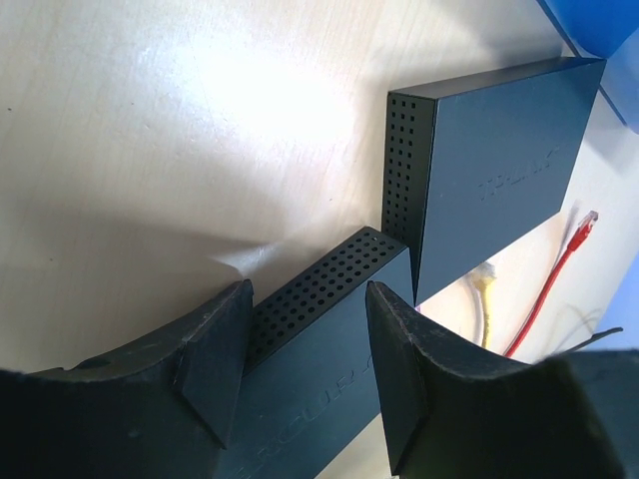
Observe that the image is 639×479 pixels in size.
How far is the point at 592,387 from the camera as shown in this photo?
1.24 inches

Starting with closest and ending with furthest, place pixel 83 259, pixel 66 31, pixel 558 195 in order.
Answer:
pixel 66 31, pixel 83 259, pixel 558 195

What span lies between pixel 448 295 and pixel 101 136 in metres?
0.230

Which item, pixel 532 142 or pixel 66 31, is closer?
pixel 66 31

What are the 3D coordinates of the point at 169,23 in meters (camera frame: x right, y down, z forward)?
(-0.039, -0.056, 0.098)

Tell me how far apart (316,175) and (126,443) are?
11.0 cm

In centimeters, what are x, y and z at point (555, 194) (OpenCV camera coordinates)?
(15.1, -3.3, 25.1)

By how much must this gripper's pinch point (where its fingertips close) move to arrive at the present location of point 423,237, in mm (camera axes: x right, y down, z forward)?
(50, -20, 20)

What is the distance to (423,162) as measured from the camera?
0.508 ft

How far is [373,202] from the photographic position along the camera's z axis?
0.585 feet

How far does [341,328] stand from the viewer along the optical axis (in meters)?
0.160

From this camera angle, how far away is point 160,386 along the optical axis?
0.220ft

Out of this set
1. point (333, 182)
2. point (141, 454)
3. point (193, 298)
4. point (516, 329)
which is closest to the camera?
point (141, 454)

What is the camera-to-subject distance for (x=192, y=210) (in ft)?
0.402

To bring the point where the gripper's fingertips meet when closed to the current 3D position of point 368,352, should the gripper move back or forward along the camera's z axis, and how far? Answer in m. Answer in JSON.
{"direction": "forward", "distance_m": 0.029}

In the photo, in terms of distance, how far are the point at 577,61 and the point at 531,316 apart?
0.275m

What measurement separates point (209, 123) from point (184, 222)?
0.031 metres

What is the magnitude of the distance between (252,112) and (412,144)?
0.220 feet

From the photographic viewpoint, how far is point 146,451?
0.213 feet

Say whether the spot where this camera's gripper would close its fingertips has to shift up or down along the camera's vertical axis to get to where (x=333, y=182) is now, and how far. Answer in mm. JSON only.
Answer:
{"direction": "up", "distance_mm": 42}

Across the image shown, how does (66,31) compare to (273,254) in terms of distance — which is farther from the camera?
(273,254)

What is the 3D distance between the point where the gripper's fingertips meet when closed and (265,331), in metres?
0.023

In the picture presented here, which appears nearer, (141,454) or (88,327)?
(141,454)

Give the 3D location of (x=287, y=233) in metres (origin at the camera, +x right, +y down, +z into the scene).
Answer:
(-0.014, -0.005, 0.152)

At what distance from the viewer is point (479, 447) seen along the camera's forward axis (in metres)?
0.050

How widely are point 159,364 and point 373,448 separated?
26.2 cm

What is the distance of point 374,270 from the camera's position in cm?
16.0
